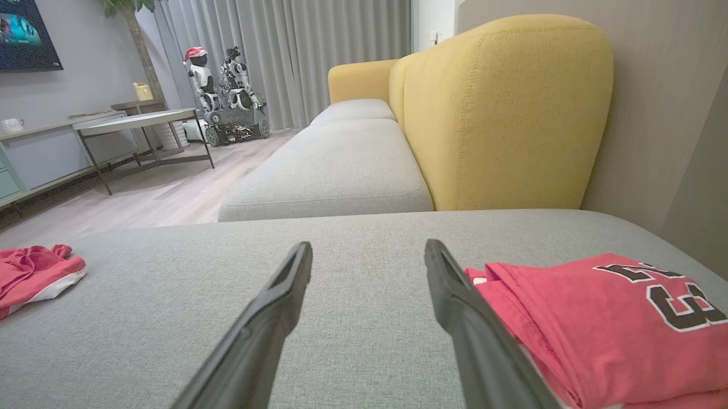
<question>Camera-to-point at (x=273, y=109) range? Use a full sentence.</question>
<answer>From where the picture was taken, the point at (x=273, y=109) is about 3.65 meters away.</answer>
<question>Camera-to-point at (x=53, y=203) range? Use a full sentence.</question>
<answer>From where the picture was taken, the point at (x=53, y=203) is about 1.91 meters away.</answer>
<question>Camera-to-point at (x=380, y=83) range? Use a full sentence.</question>
<answer>From where the picture was taken, the point at (x=380, y=83) is about 2.65 meters away.</answer>
<question>Camera-to-point at (x=182, y=85) range? Use a full sentence.</question>
<answer>From where the picture was taken, the point at (x=182, y=85) is about 3.54 meters away.</answer>
<question>Camera-to-point at (x=468, y=33) range? Use a full sentence.</question>
<answer>From where the picture was taken, the point at (x=468, y=33) is about 0.59 meters away.</answer>
